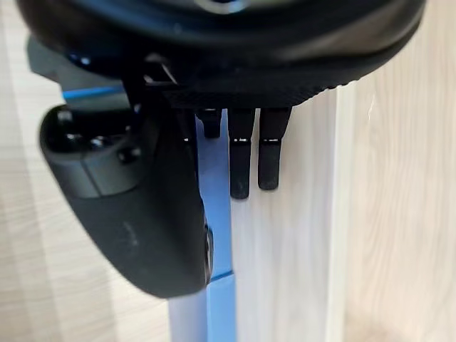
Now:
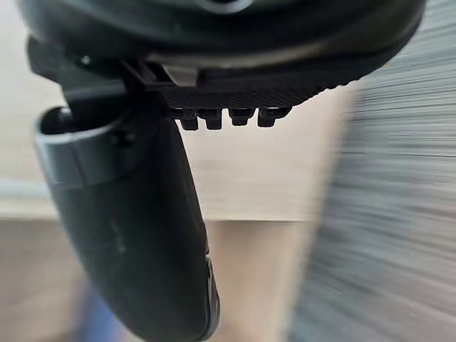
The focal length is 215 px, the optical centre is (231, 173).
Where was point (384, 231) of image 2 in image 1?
out of view
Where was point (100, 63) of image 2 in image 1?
on the gripper
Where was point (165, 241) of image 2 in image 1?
on the gripper
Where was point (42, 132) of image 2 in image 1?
on the gripper
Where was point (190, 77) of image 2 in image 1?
on the gripper
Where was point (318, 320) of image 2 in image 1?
out of view
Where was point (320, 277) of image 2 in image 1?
out of view
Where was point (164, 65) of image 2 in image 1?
on the gripper
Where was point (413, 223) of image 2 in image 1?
out of view
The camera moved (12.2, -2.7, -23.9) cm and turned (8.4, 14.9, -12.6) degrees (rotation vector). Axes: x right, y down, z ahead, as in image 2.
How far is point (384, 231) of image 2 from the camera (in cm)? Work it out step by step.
Same point in image 1: out of view, so can't triangulate
Depth by eye ≈ 52.5 cm
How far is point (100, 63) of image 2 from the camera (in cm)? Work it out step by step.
Same point in image 1: it moves with the camera, so can't triangulate
Depth by eye ≈ 4.9 cm
